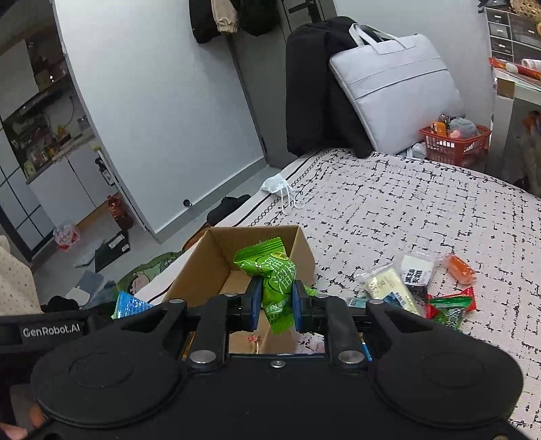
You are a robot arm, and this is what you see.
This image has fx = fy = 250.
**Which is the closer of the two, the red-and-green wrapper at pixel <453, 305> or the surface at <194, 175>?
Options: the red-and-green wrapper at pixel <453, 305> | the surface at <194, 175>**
the red-and-green wrapper at pixel <453, 305>

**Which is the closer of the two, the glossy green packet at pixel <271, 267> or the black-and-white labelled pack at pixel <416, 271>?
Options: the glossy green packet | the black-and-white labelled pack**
the glossy green packet

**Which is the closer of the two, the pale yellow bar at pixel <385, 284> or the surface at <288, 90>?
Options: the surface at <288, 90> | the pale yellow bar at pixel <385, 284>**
the pale yellow bar at pixel <385, 284>

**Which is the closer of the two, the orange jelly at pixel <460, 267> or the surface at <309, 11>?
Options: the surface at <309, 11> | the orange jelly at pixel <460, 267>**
the orange jelly at pixel <460, 267>

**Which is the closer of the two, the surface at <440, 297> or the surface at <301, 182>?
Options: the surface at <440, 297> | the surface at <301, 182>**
the surface at <440, 297>

